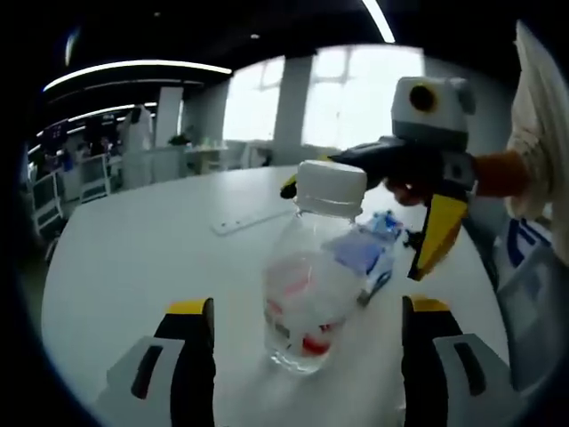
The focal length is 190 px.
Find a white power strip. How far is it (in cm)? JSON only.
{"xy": [229, 226], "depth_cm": 38.9}
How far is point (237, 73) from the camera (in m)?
3.192
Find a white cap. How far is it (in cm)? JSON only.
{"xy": [331, 189], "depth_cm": 7.4}
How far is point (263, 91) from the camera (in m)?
2.978
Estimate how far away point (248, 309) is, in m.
0.204
